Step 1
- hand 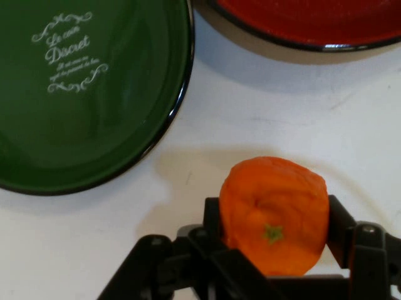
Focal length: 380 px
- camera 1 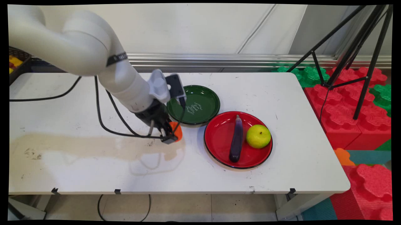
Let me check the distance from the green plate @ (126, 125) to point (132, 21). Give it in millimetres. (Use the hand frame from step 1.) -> 83 mm
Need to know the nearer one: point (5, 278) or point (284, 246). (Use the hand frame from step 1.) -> Point (284, 246)
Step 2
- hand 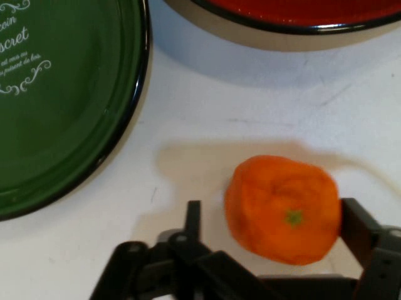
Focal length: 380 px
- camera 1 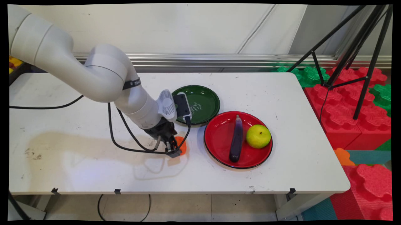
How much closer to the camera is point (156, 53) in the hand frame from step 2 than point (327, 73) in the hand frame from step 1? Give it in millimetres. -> 38 mm
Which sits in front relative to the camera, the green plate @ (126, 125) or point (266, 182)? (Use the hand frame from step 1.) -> Point (266, 182)
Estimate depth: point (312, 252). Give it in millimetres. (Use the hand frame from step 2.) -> 164 mm
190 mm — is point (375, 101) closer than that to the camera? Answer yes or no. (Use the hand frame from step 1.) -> No
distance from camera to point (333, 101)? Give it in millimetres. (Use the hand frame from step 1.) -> 280 mm
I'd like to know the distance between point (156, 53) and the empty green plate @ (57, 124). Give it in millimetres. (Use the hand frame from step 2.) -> 80 mm
